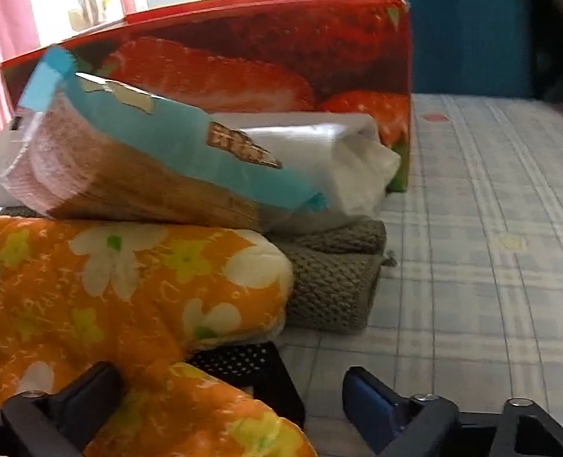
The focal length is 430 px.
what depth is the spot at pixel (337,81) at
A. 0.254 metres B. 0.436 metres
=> A
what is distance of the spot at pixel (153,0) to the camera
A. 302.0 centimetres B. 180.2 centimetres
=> B
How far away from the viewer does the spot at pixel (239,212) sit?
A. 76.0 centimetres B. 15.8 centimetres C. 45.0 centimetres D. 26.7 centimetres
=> B
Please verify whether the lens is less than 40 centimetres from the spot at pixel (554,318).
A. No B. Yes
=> B
